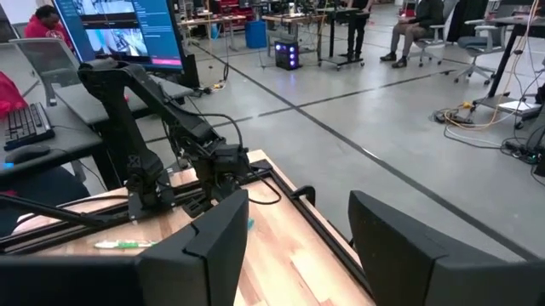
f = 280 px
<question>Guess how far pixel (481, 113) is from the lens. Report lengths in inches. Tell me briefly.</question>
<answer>Pixel (481, 113) lies at roughly 131.0 inches from the camera.</answer>
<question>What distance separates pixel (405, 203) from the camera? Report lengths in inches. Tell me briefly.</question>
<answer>Along the camera's viewing axis, pixel (405, 203) is 81.1 inches out.</answer>
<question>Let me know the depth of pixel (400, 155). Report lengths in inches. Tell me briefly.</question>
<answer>Relative to the camera, pixel (400, 155) sits at a depth of 102.8 inches.</answer>
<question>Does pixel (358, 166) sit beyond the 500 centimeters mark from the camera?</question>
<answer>No</answer>
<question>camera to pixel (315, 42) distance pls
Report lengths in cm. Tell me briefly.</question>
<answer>Measured from the camera, pixel (315, 42) is 595.8 centimeters away.</answer>
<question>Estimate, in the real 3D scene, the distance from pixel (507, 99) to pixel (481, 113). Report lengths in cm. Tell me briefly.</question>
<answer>In the real scene, pixel (507, 99) and pixel (481, 113) are separated by 40.7 centimeters, point to point.</answer>
